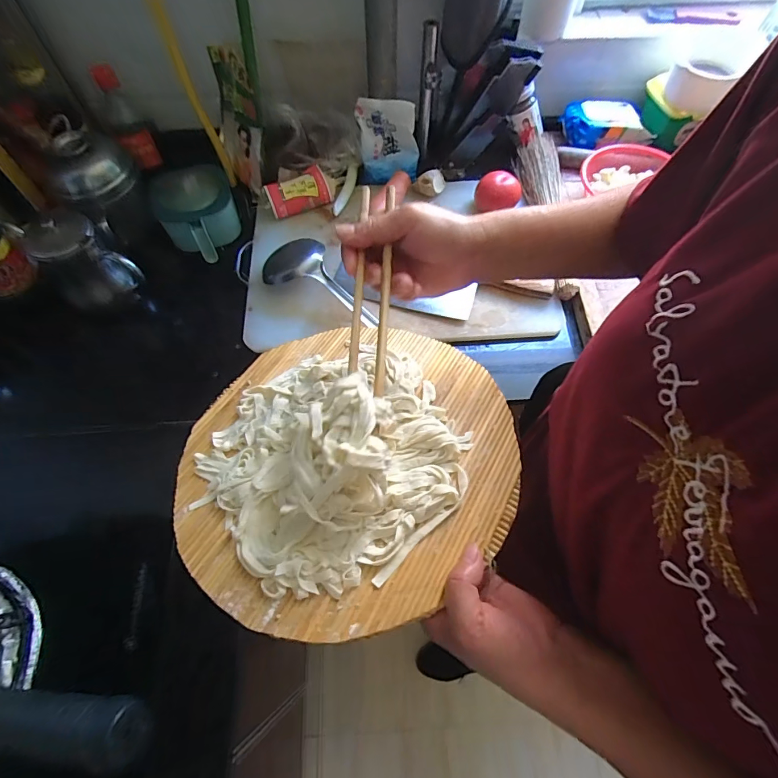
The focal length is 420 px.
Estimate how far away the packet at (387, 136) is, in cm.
73.6
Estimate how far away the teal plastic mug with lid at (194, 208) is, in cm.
71.7
